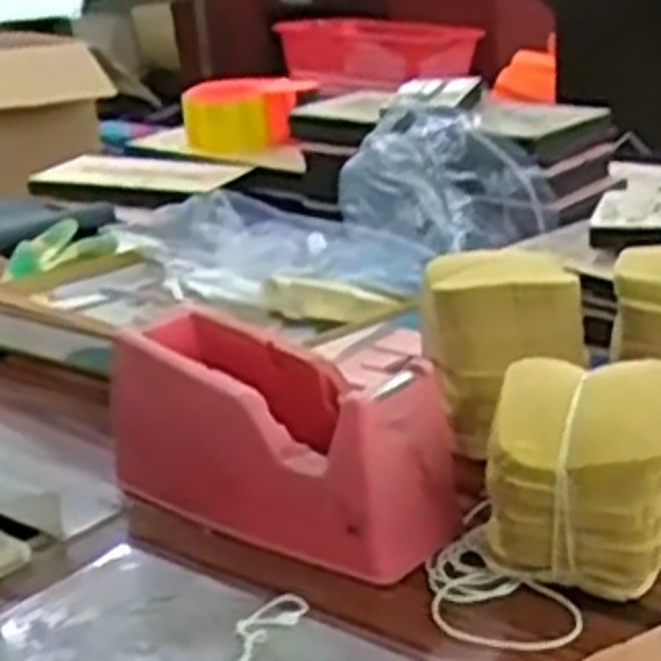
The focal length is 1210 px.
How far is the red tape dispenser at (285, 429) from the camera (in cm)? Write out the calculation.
Edge pixels: (110, 402), (455, 486)
Real size ≈ 18.6 cm
Size in the image = √((455 - 110)² + (486 - 402)²) = 355 px
Distance from the camera = focal length · real size / size in the image = 1210 · 18.6 / 355 = 63.4 cm
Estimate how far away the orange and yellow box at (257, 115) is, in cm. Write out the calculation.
Edge pixels: (187, 89), (315, 88)
Real size ≈ 13.6 cm
Size in the image = √((315 - 187)² + (89 - 88)²) = 128 px
Distance from the camera = focal length · real size / size in the image = 1210 · 13.6 / 128 = 128.6 cm
